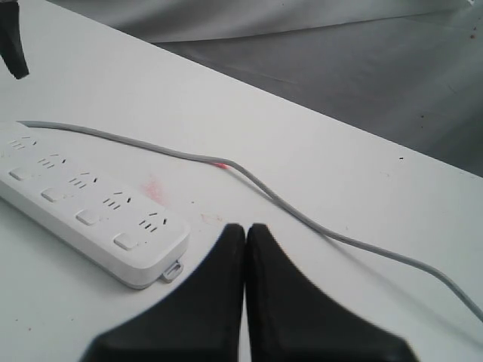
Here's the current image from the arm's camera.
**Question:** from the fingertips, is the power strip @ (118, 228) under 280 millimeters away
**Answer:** Yes

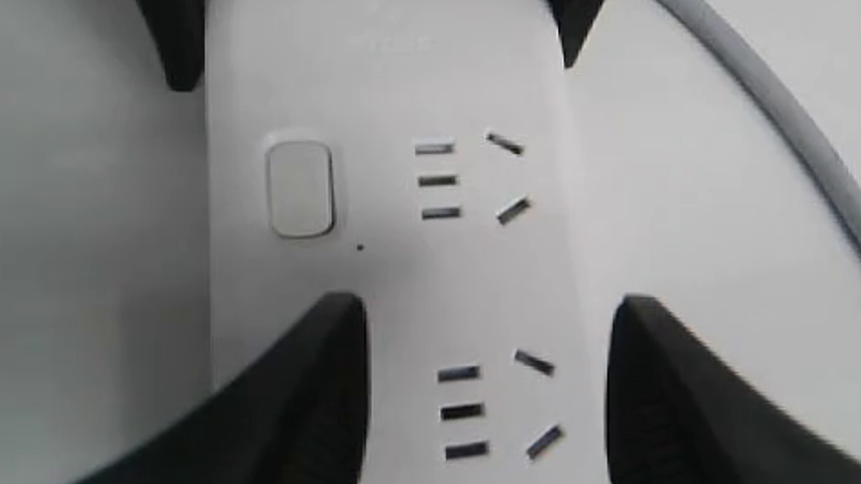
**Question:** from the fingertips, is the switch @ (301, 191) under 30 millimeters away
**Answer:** No

